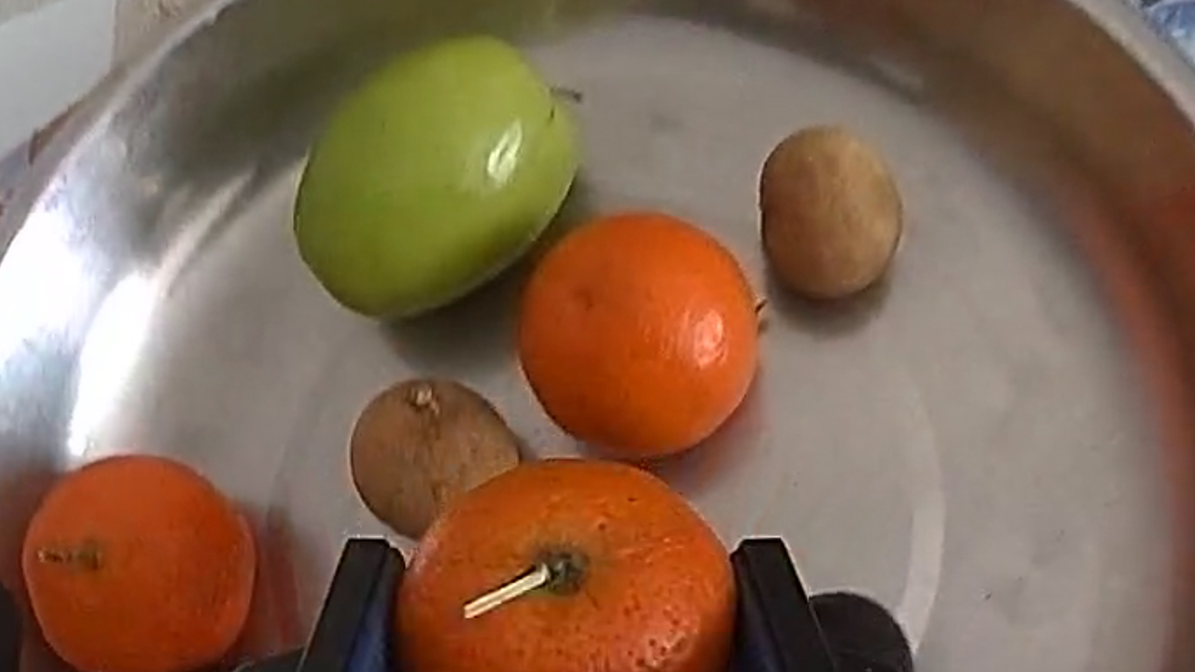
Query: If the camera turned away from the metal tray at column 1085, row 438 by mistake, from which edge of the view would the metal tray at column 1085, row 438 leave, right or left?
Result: right
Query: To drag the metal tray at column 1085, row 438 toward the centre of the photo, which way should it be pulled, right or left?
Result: left
